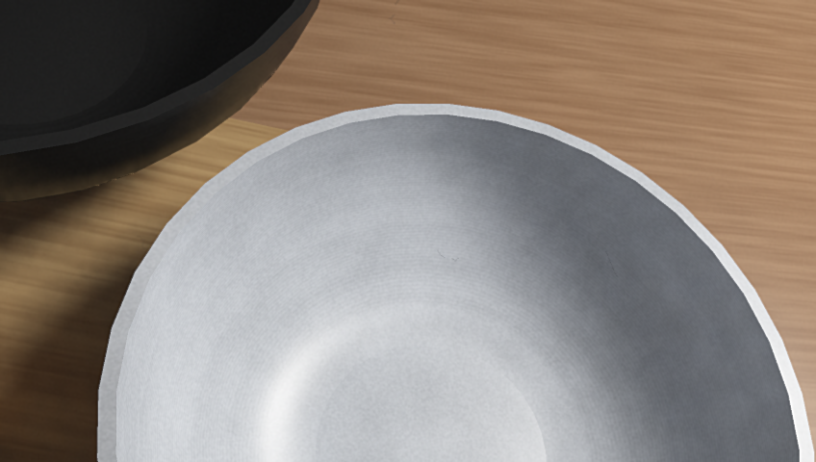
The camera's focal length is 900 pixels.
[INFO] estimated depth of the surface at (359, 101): 25.3 cm.
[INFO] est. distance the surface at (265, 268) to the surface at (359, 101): 7.1 cm.
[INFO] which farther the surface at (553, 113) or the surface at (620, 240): The surface at (553, 113).
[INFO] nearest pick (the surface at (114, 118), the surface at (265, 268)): The surface at (114, 118).
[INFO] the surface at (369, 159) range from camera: 20.5 cm.
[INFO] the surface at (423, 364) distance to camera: 21.3 cm.
